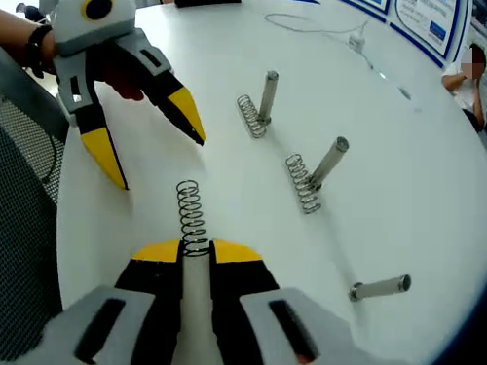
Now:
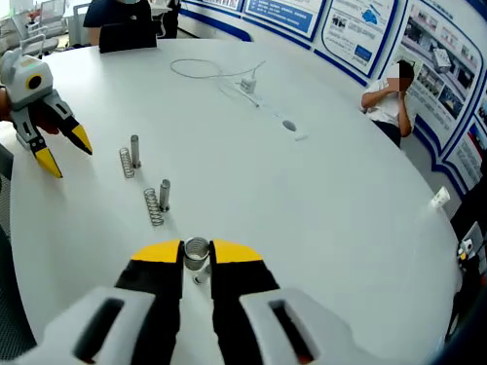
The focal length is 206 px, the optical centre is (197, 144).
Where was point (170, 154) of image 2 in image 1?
[305, 109]
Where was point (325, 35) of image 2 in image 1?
[399, 8]
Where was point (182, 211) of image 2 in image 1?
[338, 191]
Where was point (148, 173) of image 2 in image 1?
[286, 133]
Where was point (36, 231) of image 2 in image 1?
[98, 223]
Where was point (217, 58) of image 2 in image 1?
[311, 17]
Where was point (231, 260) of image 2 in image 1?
on the gripper
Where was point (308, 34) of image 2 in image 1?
[382, 6]
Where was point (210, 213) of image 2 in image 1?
[368, 194]
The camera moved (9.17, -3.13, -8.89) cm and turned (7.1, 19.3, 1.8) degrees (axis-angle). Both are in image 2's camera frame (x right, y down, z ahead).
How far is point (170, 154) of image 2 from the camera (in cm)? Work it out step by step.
Same point in image 1: (305, 109)
Lens distortion: too large to triangulate
Depth: about 33.9 cm
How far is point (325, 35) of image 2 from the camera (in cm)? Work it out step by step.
Same point in image 1: (399, 8)
Lens distortion: too large to triangulate
Depth: about 160.7 cm
